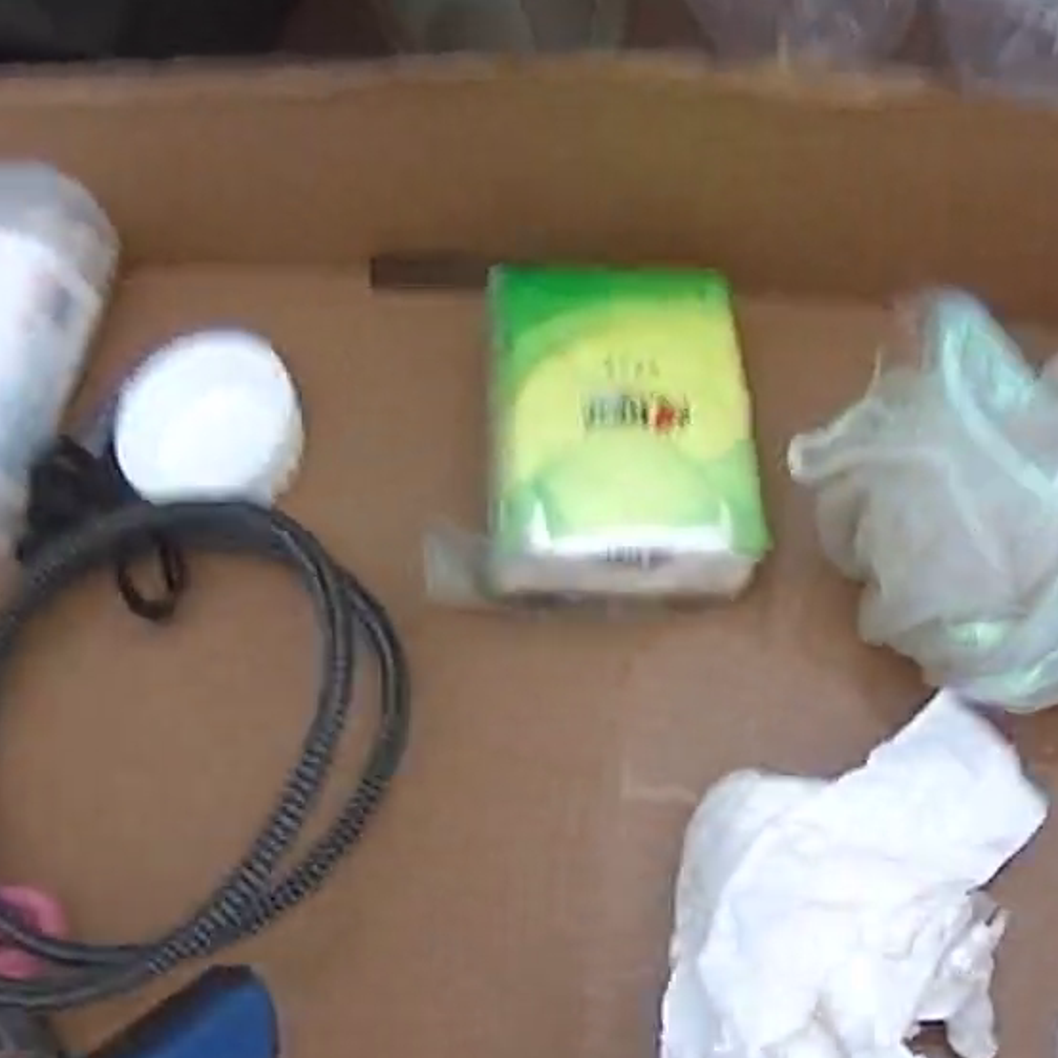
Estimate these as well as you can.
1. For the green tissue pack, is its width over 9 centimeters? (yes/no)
no
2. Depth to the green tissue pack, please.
27.2 centimeters
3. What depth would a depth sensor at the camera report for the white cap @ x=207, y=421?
29.2 centimeters
